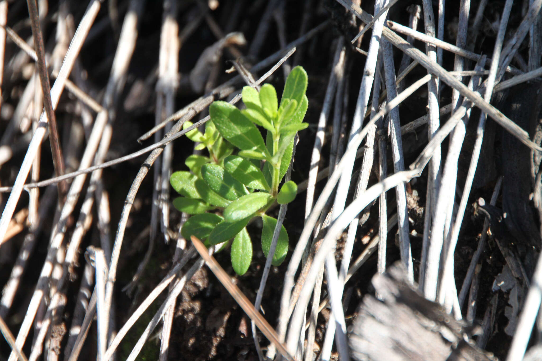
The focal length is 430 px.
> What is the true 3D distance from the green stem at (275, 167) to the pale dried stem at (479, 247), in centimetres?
5.8 cm
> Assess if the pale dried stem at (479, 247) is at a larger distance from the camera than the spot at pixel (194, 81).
nope
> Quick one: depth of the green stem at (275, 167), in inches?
4.6 in
